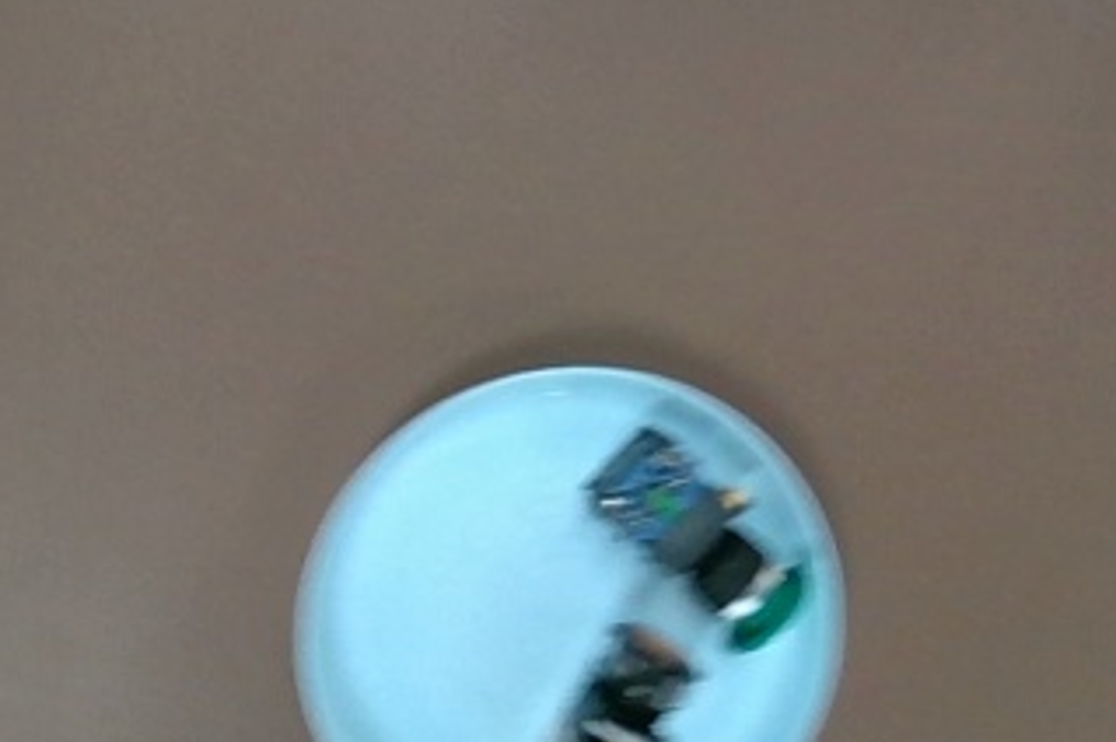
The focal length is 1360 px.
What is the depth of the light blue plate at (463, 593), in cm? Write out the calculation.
Physical size: about 18.6 cm
Edge pixels: (299, 630), (841, 630)
Size in pixels = 841 - 299 = 542 px
Distance from the camera = focal length * physical size / size in pixels = 1360 * 18.6 / 542 = 46.7 cm
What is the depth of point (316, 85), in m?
0.46
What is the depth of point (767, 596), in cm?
46.0
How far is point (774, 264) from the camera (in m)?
0.48
